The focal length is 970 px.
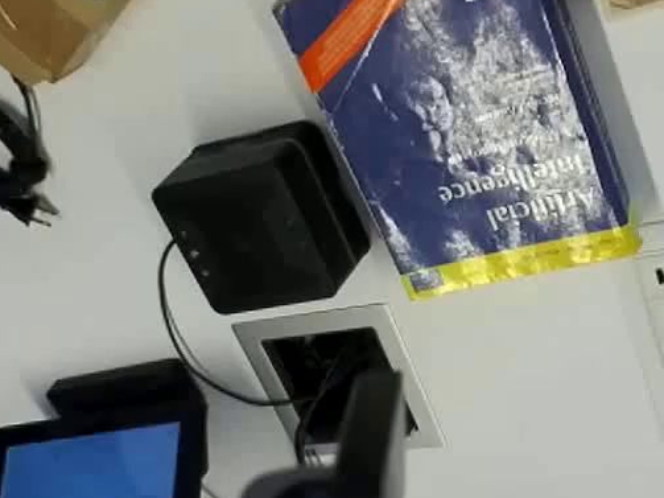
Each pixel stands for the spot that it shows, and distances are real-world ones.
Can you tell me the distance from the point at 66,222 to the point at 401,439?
0.815m

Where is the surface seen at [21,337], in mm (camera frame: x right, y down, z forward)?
(-305, 90, 1030)

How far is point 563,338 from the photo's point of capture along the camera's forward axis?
780 millimetres

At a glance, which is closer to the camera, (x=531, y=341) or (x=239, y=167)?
(x=239, y=167)

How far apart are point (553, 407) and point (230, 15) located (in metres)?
0.415

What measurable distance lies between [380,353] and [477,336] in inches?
3.74

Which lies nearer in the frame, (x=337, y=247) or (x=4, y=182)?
(x=337, y=247)

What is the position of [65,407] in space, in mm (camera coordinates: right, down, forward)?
(-272, 166, 1056)

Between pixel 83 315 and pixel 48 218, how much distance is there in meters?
0.105

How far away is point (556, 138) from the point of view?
65.1 cm

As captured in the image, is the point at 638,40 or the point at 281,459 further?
the point at 281,459

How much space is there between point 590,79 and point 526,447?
0.359m

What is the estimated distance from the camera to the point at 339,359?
0.879 metres

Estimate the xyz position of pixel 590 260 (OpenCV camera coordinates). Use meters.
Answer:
(0.189, 0.008, 0.688)

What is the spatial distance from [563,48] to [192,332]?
0.471m

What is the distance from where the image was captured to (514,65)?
63.6 centimetres

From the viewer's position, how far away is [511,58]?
0.634 meters

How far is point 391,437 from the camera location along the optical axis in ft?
0.442

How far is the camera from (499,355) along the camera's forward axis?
815 mm

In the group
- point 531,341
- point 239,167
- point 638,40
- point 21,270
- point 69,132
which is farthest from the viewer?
point 21,270

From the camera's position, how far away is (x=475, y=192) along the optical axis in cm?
69.6

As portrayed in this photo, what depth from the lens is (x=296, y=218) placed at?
2.396 ft

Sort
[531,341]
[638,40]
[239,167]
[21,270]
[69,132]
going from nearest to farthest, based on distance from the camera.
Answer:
1. [638,40]
2. [239,167]
3. [531,341]
4. [69,132]
5. [21,270]
